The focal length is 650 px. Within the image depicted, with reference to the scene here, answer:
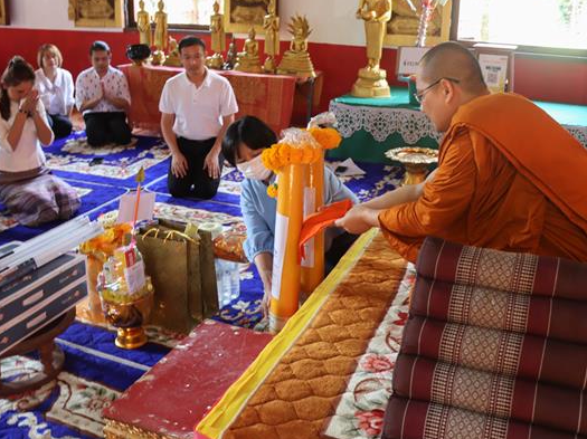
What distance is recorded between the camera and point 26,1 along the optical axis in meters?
7.82

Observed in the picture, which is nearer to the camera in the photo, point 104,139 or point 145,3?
point 104,139

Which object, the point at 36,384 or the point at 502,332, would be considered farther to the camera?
the point at 36,384

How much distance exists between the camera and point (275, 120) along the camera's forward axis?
19.2ft

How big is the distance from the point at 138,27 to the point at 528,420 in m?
6.43

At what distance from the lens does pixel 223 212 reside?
4.37m

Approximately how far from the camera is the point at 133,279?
2555 mm

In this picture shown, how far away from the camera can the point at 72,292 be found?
2561mm

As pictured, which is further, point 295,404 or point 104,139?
point 104,139

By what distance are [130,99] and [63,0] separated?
230 cm

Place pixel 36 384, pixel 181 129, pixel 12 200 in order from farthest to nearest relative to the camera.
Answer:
pixel 181 129 → pixel 12 200 → pixel 36 384

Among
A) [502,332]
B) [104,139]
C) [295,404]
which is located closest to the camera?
[502,332]

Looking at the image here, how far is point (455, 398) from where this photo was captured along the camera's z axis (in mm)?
1287

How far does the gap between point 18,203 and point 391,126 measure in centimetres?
296

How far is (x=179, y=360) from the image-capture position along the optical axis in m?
1.94

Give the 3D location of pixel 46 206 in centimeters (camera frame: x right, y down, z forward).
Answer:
(-153, -8, 404)

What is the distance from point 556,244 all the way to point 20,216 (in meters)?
3.39

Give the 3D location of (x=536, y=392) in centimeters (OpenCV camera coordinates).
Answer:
(46, 33, 125)

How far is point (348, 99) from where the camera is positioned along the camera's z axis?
5629mm

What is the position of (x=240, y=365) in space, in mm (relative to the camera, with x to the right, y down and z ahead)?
(-155, 431, 1926)

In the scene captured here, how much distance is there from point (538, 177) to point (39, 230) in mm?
3274

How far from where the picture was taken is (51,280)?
246 centimetres

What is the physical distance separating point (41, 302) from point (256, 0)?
16.0 feet
